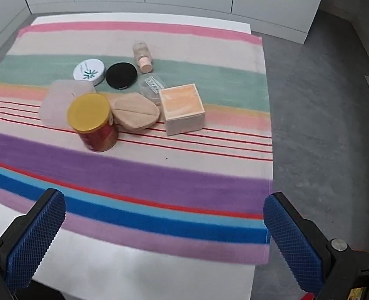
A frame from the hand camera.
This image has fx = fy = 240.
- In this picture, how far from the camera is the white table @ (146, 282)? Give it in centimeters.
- Depth: 24.8 cm.
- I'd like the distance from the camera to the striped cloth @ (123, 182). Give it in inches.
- 11.8 in.
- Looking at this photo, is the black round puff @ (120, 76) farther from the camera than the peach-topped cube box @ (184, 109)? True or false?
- true
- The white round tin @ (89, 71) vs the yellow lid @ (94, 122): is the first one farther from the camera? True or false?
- true
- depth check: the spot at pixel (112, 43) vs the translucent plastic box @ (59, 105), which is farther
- That would be the spot at pixel (112, 43).
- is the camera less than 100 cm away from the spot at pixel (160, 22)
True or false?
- true
